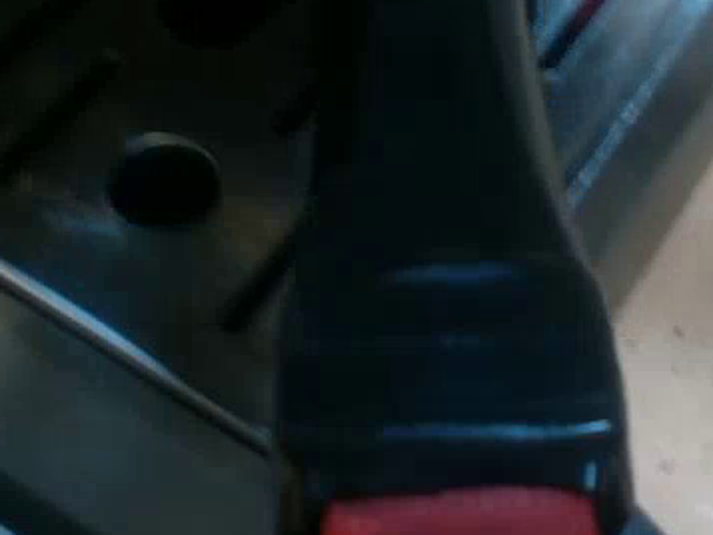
Q1. Can you tell how far pixel (518, 130) is from the camera? In cm, please. Digits only.
A1. 10.9

Q2. Give me the range from the camera to pixel (450, 110). In cm, please. Digits only.
A2. 11.2

Q3. If I'm looking through this camera, how far away is pixel (46, 64)? In cm, please. Digits only.
A3. 22.2

Q4. What's the camera's distance to pixel (468, 46)? In cm, please. Digits only.
A4. 11.6

Q5. what is distance of pixel (396, 178) to the camera
In cm, please. Digits only.
A5. 10.6

Q6. Depth reading at pixel (510, 46)? In cm, please. Digits only.
A6. 11.6

Q7. Work out how far pixel (364, 356) is from the camera's viewpoint. In cm, please. Digits only.
A7. 9.3

Q8. Determine the distance from pixel (468, 46) to pixel (518, 130). In cm, please. Digits only.
A8. 1.2

